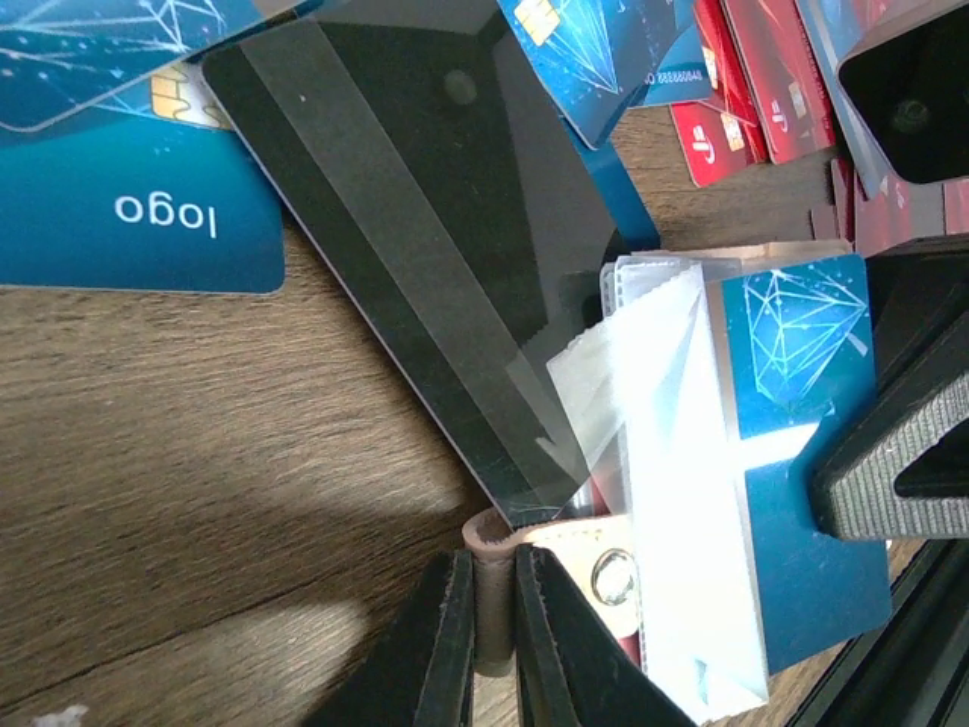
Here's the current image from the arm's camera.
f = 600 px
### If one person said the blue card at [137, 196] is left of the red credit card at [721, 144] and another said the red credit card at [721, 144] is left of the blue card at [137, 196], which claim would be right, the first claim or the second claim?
The first claim

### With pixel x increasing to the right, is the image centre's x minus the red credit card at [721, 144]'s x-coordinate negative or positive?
Negative

